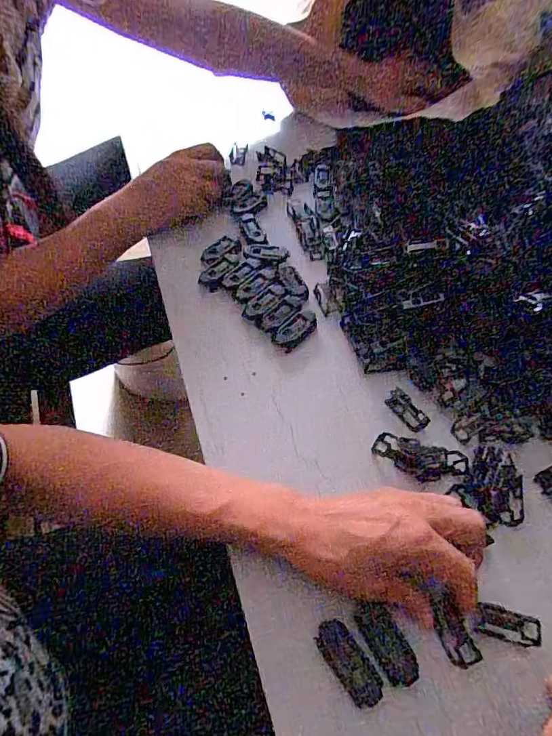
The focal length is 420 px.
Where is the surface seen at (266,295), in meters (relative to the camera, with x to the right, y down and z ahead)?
(-0.009, -0.075, 0.428)

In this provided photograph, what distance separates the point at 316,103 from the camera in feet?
2.16

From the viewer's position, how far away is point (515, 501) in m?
0.33

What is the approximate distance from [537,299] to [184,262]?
348 mm

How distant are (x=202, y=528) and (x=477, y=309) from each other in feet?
0.99

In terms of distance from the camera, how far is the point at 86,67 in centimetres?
61.0

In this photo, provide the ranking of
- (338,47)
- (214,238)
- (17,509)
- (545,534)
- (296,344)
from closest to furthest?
(17,509) → (545,534) → (296,344) → (214,238) → (338,47)

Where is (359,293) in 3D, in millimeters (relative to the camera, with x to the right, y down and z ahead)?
(84, -74, 418)

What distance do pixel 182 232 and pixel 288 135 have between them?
33.9 cm

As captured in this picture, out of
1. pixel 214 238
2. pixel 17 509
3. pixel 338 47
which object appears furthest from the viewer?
pixel 338 47

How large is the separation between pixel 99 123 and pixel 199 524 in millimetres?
775

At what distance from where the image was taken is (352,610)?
0.916 feet

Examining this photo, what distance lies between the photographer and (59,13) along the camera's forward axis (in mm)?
505

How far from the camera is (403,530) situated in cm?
25.6

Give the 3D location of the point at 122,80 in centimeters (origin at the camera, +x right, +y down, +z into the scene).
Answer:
(-23.1, -43.2, 62.7)

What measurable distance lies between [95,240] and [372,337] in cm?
32.4

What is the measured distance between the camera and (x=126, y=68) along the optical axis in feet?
1.94

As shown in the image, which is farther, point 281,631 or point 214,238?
point 214,238

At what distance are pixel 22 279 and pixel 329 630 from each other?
0.46 metres

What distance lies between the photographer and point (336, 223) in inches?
19.35

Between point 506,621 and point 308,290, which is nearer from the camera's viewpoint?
point 506,621

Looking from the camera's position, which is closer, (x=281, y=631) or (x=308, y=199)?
(x=281, y=631)

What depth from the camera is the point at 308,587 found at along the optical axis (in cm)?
28.3
